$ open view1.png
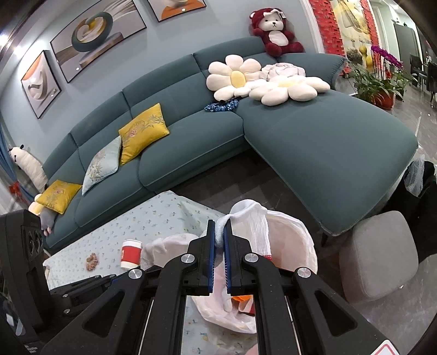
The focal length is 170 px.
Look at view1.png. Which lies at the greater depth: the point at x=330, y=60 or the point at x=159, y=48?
The point at x=159, y=48.
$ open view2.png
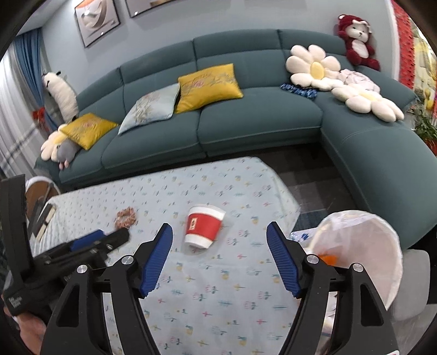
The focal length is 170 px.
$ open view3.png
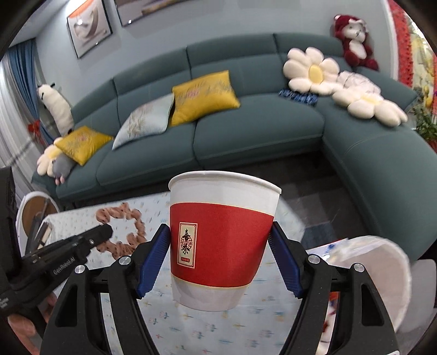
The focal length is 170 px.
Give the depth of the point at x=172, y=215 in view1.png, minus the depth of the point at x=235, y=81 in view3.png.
-57.0 cm.
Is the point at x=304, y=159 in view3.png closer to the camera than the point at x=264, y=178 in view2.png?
No.
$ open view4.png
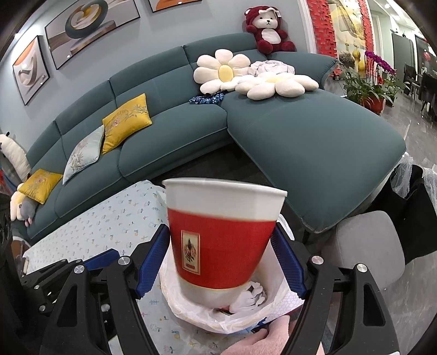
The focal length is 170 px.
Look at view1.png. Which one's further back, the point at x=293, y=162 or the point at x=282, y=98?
The point at x=282, y=98.
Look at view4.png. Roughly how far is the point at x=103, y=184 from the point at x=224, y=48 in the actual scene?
146.4 cm.
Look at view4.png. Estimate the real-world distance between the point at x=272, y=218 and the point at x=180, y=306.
24.4 cm.
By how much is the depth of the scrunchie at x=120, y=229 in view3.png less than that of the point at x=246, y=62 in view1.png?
74.0 cm.
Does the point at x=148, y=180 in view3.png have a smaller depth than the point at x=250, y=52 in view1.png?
Yes.
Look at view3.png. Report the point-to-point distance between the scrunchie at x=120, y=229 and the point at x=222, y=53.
131.8 cm.
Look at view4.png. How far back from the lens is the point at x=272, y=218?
10.3 cm.
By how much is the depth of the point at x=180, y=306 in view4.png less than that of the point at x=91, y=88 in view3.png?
94.7 cm.
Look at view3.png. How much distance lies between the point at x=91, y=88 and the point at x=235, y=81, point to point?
147.6 cm.
